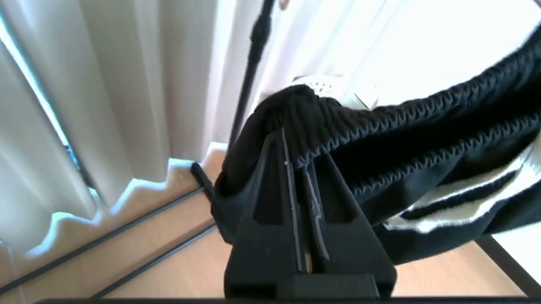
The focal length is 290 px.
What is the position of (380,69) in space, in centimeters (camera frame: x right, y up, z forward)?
(57.7, 43.1, 148.7)

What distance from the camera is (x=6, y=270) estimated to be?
87.2 centimetres

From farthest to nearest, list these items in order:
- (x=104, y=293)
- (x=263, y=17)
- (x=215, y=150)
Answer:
(x=215, y=150) → (x=104, y=293) → (x=263, y=17)

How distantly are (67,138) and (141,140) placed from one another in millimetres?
226

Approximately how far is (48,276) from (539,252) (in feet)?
6.089

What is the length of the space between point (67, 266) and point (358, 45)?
1376 mm

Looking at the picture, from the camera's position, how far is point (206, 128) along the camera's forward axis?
3.548 feet

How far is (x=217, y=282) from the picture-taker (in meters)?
1.002

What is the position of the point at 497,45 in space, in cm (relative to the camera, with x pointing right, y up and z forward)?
(86.4, 40.4, 107.7)

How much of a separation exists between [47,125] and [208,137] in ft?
1.942

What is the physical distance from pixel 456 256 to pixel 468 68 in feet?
2.790

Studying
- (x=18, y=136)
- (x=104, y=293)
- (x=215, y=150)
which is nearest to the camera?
(x=18, y=136)

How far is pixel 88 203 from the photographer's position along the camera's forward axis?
3.083 feet

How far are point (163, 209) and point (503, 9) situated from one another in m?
1.455

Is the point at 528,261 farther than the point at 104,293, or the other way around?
the point at 528,261

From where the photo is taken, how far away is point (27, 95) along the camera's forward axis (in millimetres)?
567

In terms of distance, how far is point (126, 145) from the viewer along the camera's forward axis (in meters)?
0.921

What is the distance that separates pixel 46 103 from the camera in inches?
23.71

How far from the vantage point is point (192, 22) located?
688mm

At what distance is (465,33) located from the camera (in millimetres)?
1139

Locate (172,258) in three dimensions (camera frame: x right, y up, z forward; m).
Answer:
(-0.345, -0.377, 1.005)

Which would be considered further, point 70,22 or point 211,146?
point 211,146

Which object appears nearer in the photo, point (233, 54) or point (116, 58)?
point (116, 58)
